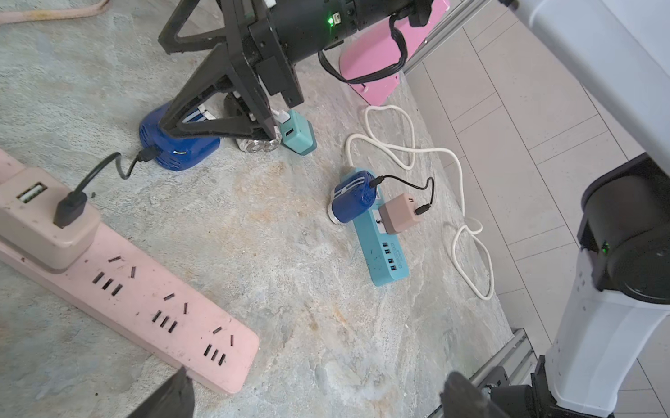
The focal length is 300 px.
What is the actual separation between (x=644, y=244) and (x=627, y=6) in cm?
16.2

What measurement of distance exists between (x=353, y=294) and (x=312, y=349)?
0.304 ft

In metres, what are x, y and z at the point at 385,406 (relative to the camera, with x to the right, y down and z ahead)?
(0.057, 0.213, 0.349)

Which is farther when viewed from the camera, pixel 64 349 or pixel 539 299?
pixel 539 299

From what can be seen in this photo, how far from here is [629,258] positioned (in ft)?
0.837

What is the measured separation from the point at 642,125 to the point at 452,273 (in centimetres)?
43.3

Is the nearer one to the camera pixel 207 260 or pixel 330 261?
pixel 207 260

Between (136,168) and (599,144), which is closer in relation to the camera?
(136,168)

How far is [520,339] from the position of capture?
2.320 ft

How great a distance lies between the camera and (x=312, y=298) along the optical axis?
334 millimetres

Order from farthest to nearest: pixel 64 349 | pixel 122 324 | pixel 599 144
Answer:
pixel 599 144 → pixel 122 324 → pixel 64 349

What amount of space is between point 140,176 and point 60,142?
0.057 meters

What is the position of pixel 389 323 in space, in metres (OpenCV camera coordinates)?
(0.072, 0.146, 0.413)

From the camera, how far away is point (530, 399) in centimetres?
44.3

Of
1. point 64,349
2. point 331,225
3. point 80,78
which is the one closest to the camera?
point 64,349

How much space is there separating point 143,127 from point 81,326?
15.5cm

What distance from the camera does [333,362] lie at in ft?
1.050

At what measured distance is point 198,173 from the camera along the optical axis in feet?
0.963

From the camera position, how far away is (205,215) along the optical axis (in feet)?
0.923

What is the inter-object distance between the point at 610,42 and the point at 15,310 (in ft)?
1.254

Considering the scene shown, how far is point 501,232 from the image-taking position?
31.53 inches

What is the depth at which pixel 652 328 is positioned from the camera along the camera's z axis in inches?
11.91

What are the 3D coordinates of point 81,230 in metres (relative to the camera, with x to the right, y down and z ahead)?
(-0.153, 0.012, 0.173)
